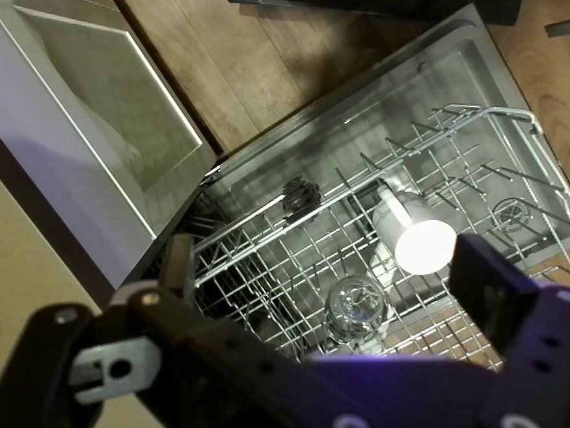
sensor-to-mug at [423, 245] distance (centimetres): 63.7
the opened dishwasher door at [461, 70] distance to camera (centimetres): 104.9
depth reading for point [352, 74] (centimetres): 123.9
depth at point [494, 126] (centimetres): 106.0
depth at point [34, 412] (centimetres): 7.7
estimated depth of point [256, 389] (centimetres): 8.1
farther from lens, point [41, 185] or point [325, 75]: point [325, 75]
